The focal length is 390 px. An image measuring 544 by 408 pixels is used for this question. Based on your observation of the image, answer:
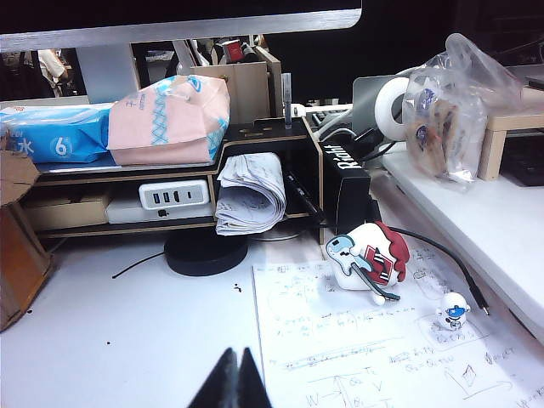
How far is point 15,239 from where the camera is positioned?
0.389m

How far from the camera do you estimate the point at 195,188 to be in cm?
45.1

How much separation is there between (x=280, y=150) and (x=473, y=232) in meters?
0.277

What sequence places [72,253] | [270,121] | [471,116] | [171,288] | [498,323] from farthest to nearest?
[270,121], [72,253], [471,116], [171,288], [498,323]

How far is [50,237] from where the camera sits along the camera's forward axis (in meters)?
0.464

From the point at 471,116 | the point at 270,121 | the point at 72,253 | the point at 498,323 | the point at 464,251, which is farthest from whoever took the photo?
the point at 270,121

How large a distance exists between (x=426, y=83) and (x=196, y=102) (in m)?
0.291

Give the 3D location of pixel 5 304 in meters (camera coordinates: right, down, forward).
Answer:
(-0.257, 0.097, 0.367)

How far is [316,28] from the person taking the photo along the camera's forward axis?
45.2cm

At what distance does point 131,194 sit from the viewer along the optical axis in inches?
19.43

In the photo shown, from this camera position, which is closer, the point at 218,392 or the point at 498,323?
the point at 218,392

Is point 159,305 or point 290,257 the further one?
point 290,257

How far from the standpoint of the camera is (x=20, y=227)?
401 millimetres

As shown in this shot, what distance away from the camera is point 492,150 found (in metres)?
0.485

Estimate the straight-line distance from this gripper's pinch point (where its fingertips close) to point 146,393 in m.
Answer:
0.248

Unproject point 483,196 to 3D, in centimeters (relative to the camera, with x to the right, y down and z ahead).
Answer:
(24.5, -0.7, 46.2)

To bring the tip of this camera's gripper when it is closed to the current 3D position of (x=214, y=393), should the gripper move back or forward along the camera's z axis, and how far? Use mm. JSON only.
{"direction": "back", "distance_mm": 19}

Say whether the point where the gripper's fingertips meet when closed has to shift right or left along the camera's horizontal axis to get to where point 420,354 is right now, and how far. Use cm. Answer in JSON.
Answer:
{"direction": "right", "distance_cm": 12.7}

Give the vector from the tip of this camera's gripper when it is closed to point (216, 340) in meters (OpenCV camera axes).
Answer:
(-0.045, 0.086, 0.250)

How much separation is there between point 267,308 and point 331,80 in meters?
0.680

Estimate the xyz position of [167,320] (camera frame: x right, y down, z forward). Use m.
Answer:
(-0.106, 0.114, 0.373)

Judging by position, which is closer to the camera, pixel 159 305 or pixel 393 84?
pixel 159 305

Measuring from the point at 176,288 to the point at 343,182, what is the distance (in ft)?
0.758

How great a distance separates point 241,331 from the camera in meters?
0.355

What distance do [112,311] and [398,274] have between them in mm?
286

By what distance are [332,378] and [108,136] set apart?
325 mm

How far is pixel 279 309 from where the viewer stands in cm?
37.8
